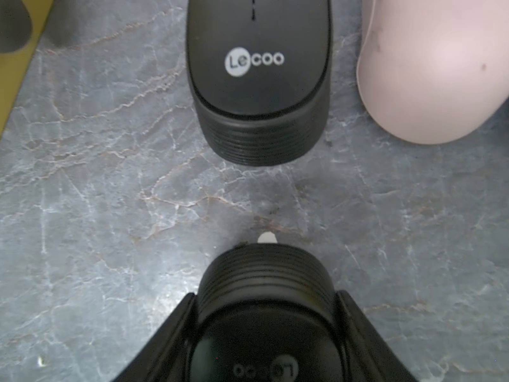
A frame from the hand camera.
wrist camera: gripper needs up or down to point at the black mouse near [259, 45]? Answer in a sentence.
To point straight at the black mouse, the robot's hand shifts in its camera picture up.
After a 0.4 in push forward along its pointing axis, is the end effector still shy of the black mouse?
Yes.
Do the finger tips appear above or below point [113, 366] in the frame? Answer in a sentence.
In the frame, the finger tips are above point [113, 366].
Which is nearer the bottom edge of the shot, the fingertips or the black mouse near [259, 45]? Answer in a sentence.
The fingertips are nearer the bottom of the shot than the black mouse near [259, 45].
